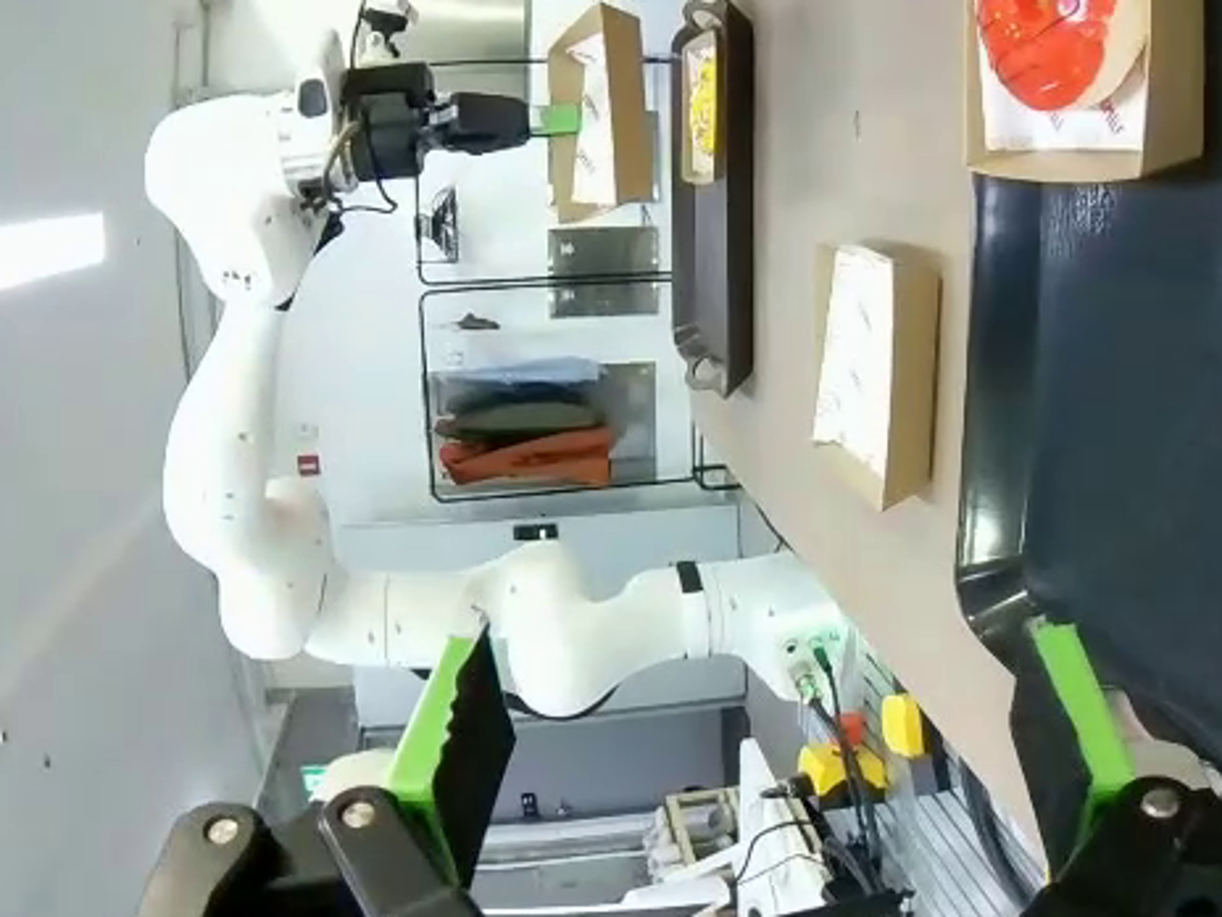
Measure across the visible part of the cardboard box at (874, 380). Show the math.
Physical size: about 15.3 cm
Opposite edges: (871, 501), (879, 246)
Apparent size = sqrt((879 - 871)^2 + (501 - 246)^2) = 255 px
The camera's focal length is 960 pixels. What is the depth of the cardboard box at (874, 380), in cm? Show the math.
Depth = focal length * physical size / apparent size = 960 * 15.3 / 255 = 57.6 cm
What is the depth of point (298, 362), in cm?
399.7
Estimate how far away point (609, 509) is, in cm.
437.1
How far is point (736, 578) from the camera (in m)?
1.085
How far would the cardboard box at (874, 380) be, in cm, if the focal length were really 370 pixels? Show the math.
Depth = focal length * physical size / apparent size = 370 * 15.3 / 255 = 22.2 cm
